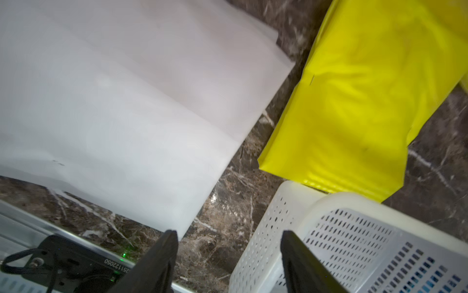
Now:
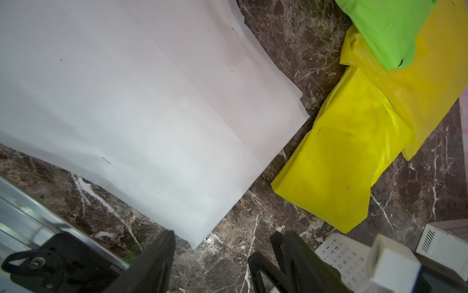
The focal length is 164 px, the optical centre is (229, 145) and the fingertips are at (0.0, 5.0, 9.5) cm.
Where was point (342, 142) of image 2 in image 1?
[348, 89]
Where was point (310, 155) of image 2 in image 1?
[303, 115]
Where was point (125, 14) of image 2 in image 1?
out of view
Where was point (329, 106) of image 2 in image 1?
[321, 40]
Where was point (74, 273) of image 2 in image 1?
[72, 269]
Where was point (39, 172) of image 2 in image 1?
[12, 183]
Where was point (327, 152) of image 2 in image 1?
[326, 107]
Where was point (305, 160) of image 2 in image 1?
[295, 123]
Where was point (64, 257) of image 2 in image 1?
[57, 255]
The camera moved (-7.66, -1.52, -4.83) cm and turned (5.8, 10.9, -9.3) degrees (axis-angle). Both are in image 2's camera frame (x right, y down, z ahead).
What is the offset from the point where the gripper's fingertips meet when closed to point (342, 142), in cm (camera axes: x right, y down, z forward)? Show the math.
Same point in image 1: (348, 89)
Lens distortion: small
Corrected for the turn = (348, 89) rotated by (-5.8, -10.9, 9.3) degrees = (309, 127)
Parallax in x = 309 - 342 = -33 px
Pixels from centre = 309 - 229 = 80 px
Depth = (focal length * move right - pixels from centre * move ahead) / parallax = (164 * (-7.66) - 80 * (-4.83)) / (-33) = (-1256.24 - (-386.4)) / (-33) = -869.84 / (-33) = 26.4 cm
Right of the camera = (x - centre x) * depth / focal length = (342 - 229) * 26.4 / 164 = 18.2 cm
Down from the camera = (y - centre y) * depth / focal length = (142 - 145) * 26.4 / 164 = -0.5 cm
From the fingertips = (right, down, depth) - fingertips = (18.2, -0.5, 26.4) - (0.0, 5.0, 9.5) = (18.2, -5.5, 16.9) cm
Between the fingers? no
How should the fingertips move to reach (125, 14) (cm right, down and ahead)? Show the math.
Same point in image 1: out of view, so can't triangulate
Depth by eye: about 17.9 cm
Right of the camera: about -11.4 cm
Down from the camera: about -13.5 cm
From the fingertips = (right, down, depth) - fingertips = (-11.4, -13.5, 17.9) - (0.0, 5.0, 9.5) = (-11.4, -18.5, 8.4) cm
Between the fingers? no
